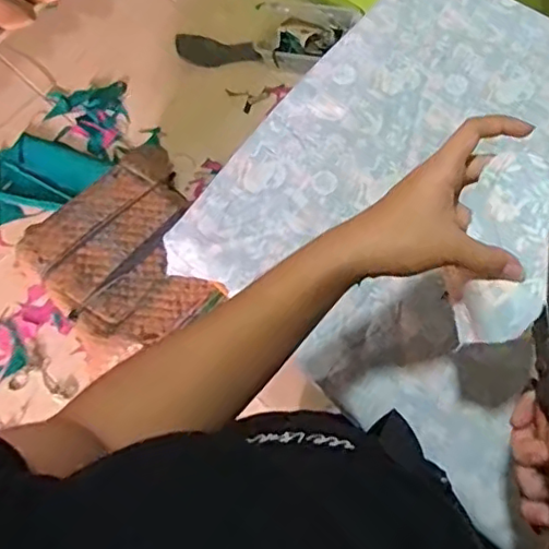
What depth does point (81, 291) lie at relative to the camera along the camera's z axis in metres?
1.194

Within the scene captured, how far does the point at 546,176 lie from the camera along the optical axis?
38.0 cm

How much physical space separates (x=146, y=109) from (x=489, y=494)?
1.288 meters

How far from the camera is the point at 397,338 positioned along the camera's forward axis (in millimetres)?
603

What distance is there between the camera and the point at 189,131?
1520 mm

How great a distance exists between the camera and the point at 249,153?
0.680 meters

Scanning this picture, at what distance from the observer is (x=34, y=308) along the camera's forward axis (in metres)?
1.527

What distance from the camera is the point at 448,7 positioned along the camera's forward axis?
0.679 m

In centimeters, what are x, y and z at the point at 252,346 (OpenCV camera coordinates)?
(-0.9, 3.8, 39.7)

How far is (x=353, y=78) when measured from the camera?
26.81 inches

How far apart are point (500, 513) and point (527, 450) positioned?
185mm

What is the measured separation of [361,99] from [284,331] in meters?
0.369

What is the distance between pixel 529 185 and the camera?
0.381 metres

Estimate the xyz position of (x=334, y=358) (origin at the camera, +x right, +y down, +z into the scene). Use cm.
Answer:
(6.1, 7.3, 61.2)

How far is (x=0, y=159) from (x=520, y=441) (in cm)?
150.3

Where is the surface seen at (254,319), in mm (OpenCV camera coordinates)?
(-8, 23, 391)
